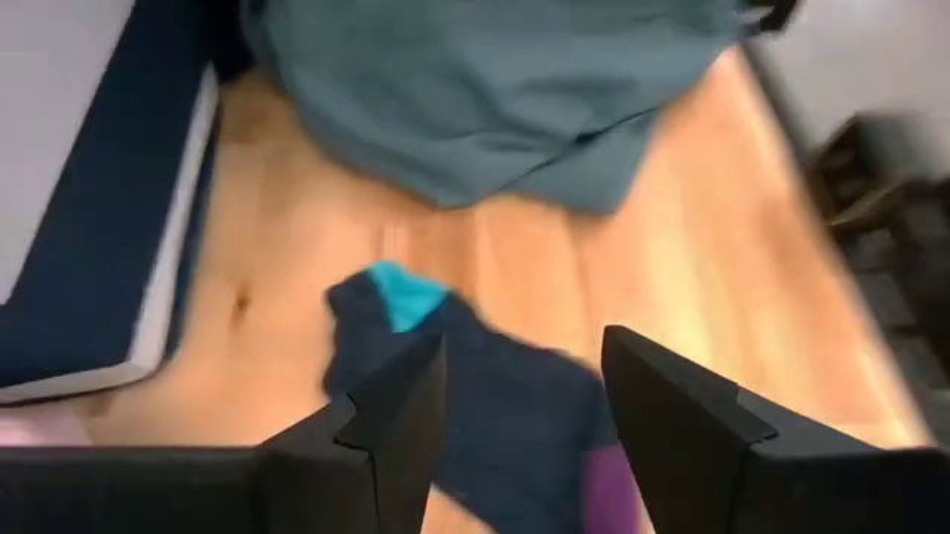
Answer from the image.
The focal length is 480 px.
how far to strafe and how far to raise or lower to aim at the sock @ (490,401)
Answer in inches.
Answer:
left by 0.2 inches; down by 2.8 inches
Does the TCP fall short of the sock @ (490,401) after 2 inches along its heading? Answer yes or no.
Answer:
yes
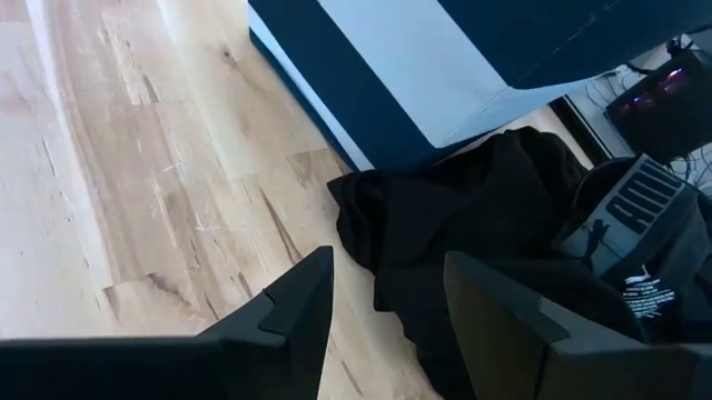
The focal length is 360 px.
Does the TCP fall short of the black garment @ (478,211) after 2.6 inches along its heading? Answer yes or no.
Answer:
yes
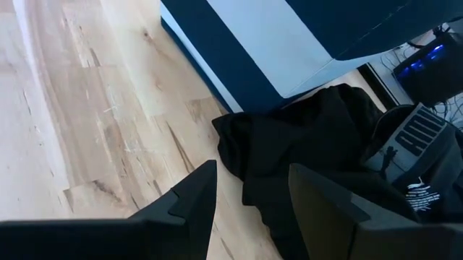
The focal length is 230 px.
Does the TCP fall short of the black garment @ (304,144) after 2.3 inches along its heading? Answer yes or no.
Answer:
yes
